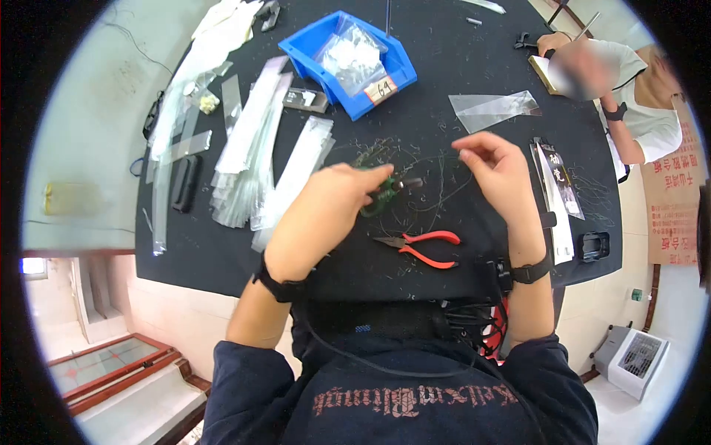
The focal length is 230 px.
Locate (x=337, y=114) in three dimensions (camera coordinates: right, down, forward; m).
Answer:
(-0.047, -0.185, 0.308)

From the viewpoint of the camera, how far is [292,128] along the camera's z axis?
30.9 cm

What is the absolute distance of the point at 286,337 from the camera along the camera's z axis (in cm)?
47.6

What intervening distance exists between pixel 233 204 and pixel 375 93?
0.848 feet

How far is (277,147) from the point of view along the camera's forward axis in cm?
31.1

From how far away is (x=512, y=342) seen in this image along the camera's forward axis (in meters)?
0.284

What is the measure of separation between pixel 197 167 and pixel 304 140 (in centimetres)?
21.4

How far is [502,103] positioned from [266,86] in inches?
16.34

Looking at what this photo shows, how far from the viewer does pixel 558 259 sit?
280 mm

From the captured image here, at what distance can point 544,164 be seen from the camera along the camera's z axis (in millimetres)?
279

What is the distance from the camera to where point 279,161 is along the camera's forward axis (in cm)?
30.8

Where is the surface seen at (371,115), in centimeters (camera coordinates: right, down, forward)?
(0.3, -18.1, 30.6)

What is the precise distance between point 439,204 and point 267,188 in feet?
0.806

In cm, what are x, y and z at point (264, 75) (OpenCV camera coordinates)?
(-19.5, -30.2, 31.2)

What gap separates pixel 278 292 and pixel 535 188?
0.395 metres

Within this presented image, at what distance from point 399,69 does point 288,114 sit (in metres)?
0.186

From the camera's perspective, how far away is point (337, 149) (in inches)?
12.03

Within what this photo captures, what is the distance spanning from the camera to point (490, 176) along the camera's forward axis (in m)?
0.230

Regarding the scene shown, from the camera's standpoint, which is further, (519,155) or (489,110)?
(489,110)
